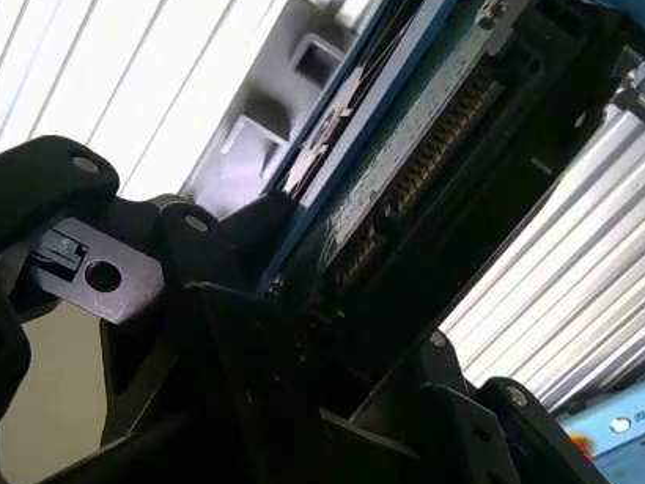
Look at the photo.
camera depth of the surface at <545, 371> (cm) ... 57.6
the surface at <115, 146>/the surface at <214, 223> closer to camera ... surface at <214, 223>
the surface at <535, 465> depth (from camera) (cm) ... 10.5
